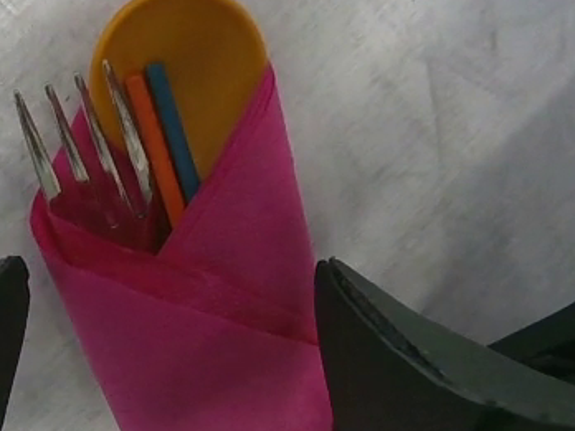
Where is the napkin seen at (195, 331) left-right relative to the gripper fingers, and how far (m)?
Right: 0.005 m
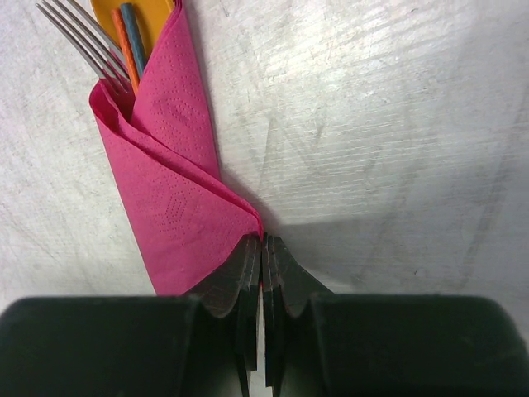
Where is the magenta-pink paper napkin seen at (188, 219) left-right relative to the gripper fingers, and how far?
(A) left: 0.033 m
(B) right: 0.033 m
A
